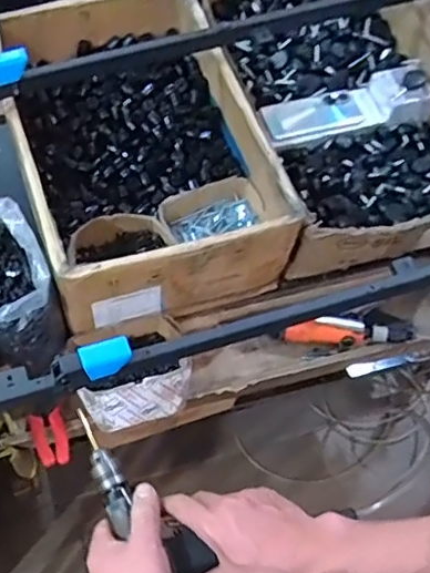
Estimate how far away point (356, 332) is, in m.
0.950
